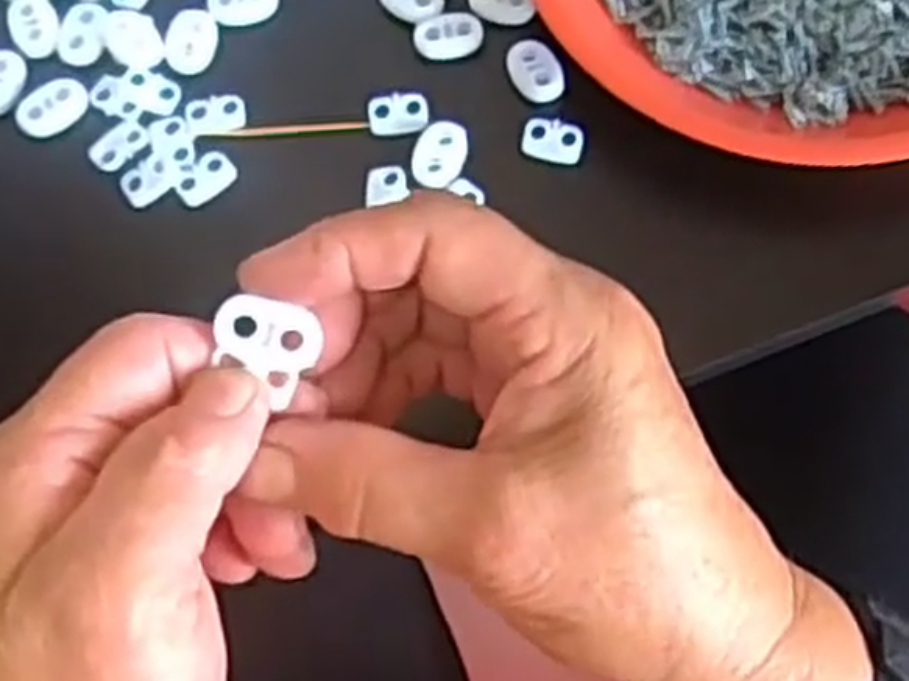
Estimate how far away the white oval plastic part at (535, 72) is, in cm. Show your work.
Edge pixels: (536, 40), (536, 105)
Physical span ~ 2.2 cm
Span in the image = 105 - 40 = 65 px
Focal length ~ 1210 px
Distance = focal length * physical span / span in the image = 1210 * 2.2 / 65 = 41.0 cm
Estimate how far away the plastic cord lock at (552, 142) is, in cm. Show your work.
Edge pixels: (520, 142), (585, 142)
Physical span ~ 2.1 cm
Span in the image = 585 - 520 = 65 px
Distance = focal length * physical span / span in the image = 1210 * 2.1 / 65 = 39.1 cm
